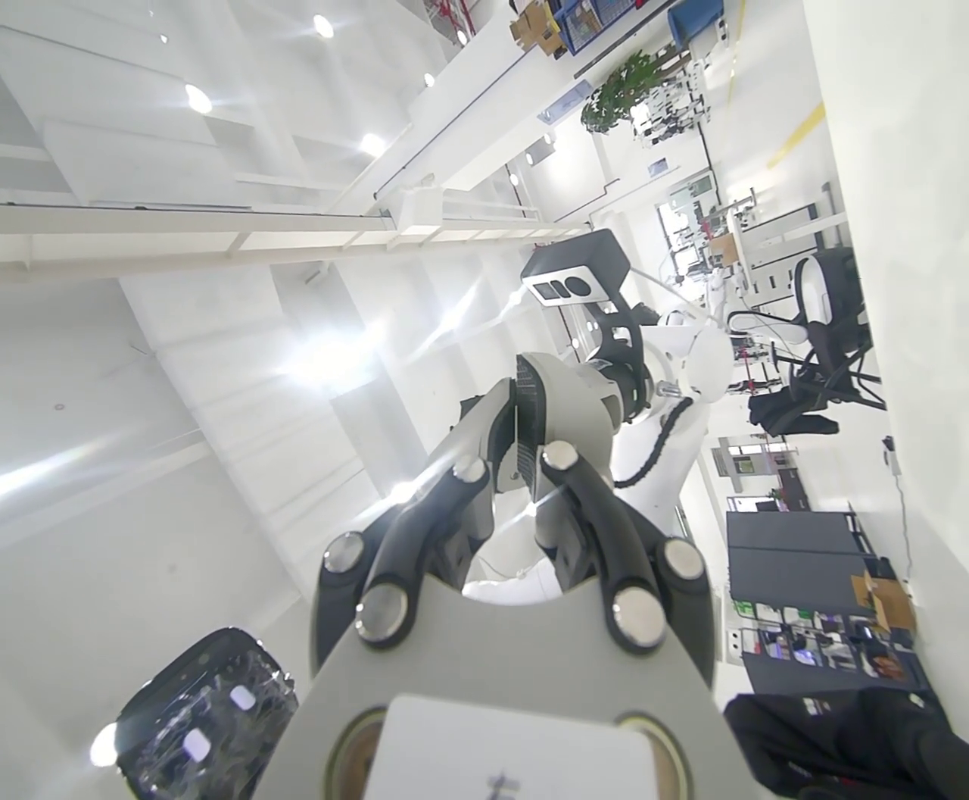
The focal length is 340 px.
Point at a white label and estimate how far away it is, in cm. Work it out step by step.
Position in the image: (439, 748)
Opposite edges: (378, 747), (649, 747)
Apparent span = 649 - 378 = 271 px
Actual span ≈ 3.7 cm
Distance = focal length × actual span / apparent span = 340 × 3.7 / 271 = 4.6 cm
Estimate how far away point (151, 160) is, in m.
2.807
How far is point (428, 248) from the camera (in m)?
5.611
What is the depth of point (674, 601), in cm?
6.4
